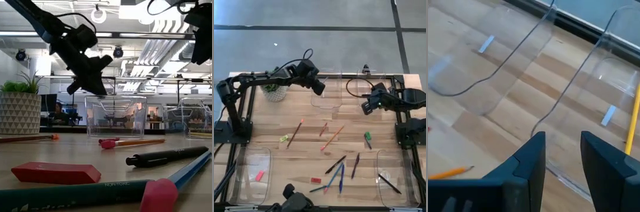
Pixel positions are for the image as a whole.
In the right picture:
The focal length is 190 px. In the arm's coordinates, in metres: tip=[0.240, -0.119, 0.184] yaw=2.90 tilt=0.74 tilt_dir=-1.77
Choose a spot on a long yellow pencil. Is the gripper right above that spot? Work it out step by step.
Long yellow pencil: at (634, 118)
Going straight down, the gripper lands at: (559, 167)
Offset right in the image ~ 0.126 m
Offset up in the image ~ 0.081 m
Image right, in the arm's axes = (cos(yaw), sin(yaw)) = (cos(2.90), sin(2.90)) = (-0.971, 0.239)
Image up, in the arm's axes = (-sin(yaw), cos(yaw)) = (-0.239, -0.971)
Move = offset right * image right + offset up * image up = 0.126 * (-0.971, 0.239) + 0.081 * (-0.239, -0.971) = (-0.142, -0.049) m
Target = tip + move = (0.240, -0.119) + (-0.142, -0.049) = (0.098, -0.168) m
Distance to move = sqrt((-0.142)**2 + (-0.049)**2) = 0.150 m
Lined up (within 0.02 m)? 0.150 >= 0.02, so no
